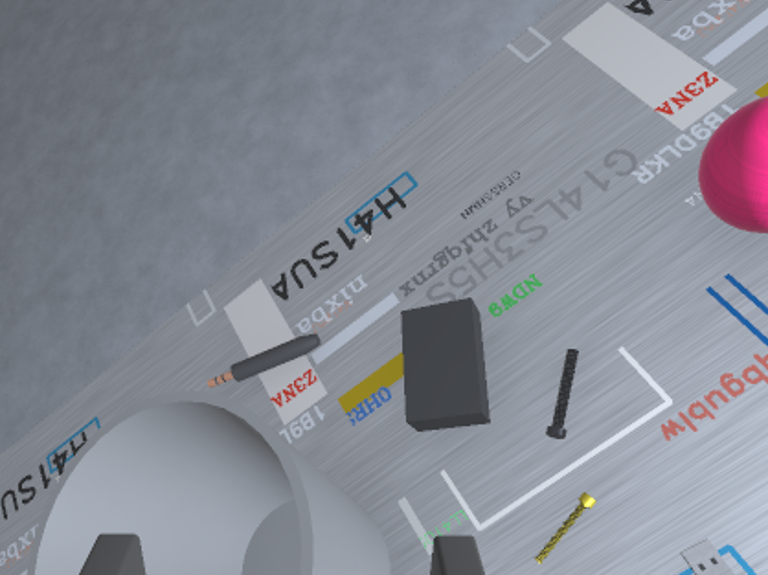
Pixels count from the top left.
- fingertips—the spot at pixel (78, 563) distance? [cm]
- 7.4 cm
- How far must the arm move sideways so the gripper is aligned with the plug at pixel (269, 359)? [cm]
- 1.6 cm to the left
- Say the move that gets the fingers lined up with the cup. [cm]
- 3.5 cm to the left; 5.9 cm down
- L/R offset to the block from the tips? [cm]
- 4.8 cm to the right
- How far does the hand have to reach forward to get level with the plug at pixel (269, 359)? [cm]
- 12.3 cm
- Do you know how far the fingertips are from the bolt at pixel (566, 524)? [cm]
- 9.7 cm
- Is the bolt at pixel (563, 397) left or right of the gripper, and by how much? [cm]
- 8.6 cm to the right
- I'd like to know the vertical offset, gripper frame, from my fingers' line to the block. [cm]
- 0.8 cm up
